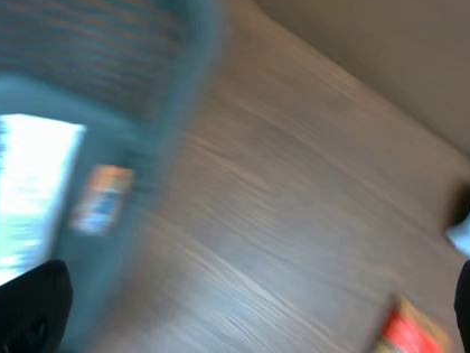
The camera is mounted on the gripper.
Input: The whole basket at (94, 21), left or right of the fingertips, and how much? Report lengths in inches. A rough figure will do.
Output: 6 inches to the left
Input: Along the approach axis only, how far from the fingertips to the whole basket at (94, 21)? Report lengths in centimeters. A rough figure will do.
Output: approximately 26 centimeters
